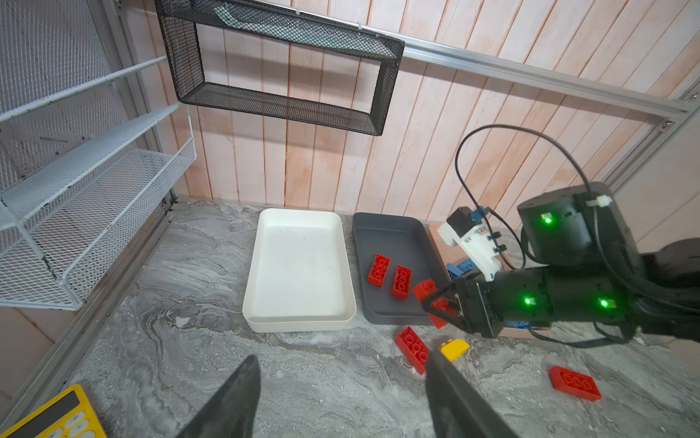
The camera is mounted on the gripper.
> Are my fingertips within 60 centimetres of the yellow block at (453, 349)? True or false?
true
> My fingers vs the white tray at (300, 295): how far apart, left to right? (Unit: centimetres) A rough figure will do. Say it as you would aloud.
eight centimetres left
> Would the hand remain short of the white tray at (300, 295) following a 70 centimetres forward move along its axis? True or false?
false
